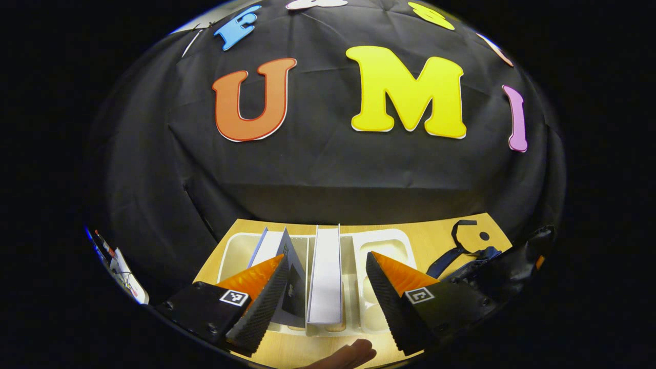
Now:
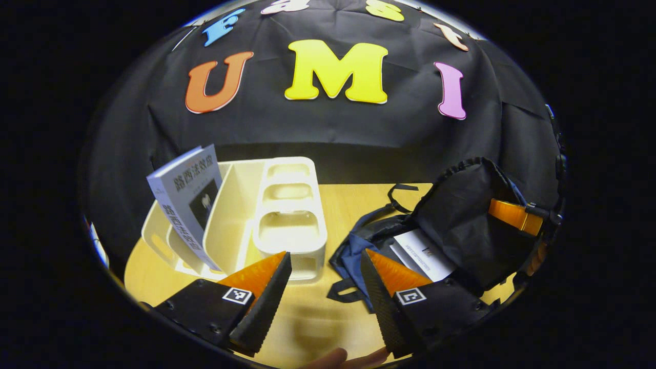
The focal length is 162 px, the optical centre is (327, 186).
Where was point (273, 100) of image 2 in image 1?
[336, 131]
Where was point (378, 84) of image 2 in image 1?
[458, 114]
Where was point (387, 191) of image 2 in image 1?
[450, 230]
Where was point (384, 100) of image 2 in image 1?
[463, 135]
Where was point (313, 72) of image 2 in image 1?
[386, 93]
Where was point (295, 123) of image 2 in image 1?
[368, 162]
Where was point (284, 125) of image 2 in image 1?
[354, 165]
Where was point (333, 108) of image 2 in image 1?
[408, 144]
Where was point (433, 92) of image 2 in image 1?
[504, 123]
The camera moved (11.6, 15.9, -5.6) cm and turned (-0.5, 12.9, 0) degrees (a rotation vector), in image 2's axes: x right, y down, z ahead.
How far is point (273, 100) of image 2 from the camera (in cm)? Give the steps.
Same point in image 1: (336, 131)
Lens distortion: too large to triangulate
Estimated depth ≈ 44.4 cm
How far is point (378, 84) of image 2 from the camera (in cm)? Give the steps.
Same point in image 1: (458, 114)
Lens distortion: too large to triangulate
Estimated depth ≈ 41.7 cm
